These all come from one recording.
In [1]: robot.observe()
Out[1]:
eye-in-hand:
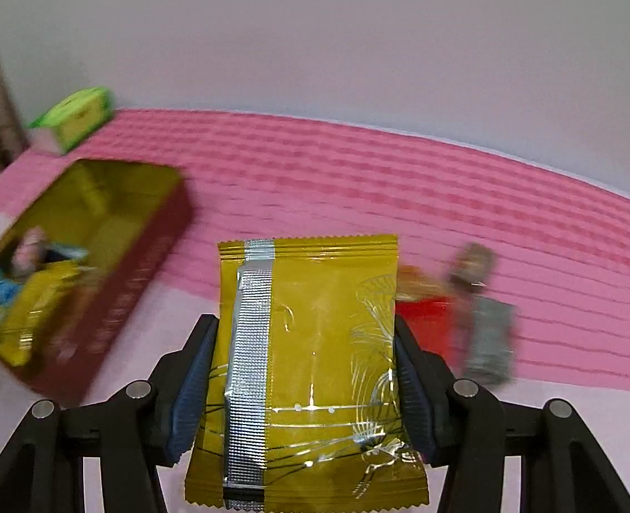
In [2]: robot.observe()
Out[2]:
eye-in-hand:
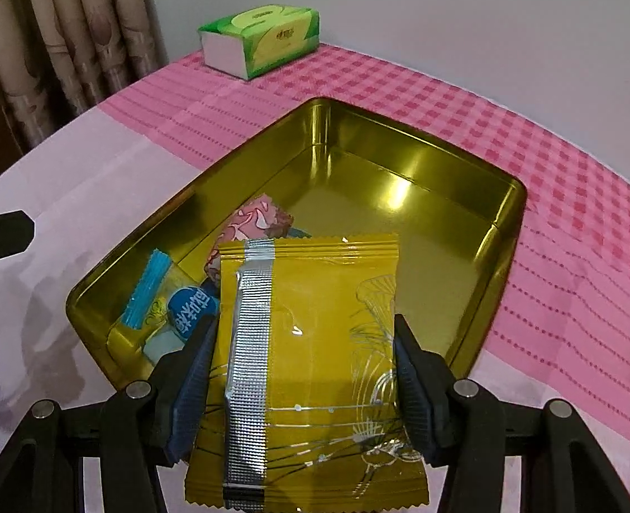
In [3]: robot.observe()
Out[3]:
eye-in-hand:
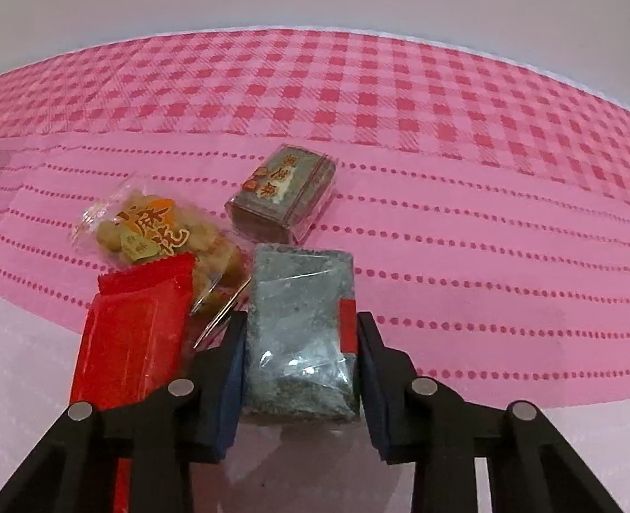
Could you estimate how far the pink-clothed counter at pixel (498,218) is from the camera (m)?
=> 0.158
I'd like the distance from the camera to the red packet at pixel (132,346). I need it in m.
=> 0.096
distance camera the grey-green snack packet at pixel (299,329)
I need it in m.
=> 0.103
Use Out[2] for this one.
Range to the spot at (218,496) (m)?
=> 0.073
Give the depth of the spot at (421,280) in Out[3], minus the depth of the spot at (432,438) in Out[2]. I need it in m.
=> 0.076
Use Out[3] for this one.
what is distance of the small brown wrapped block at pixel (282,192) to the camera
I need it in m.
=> 0.138
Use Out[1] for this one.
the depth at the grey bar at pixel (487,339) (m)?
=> 0.198
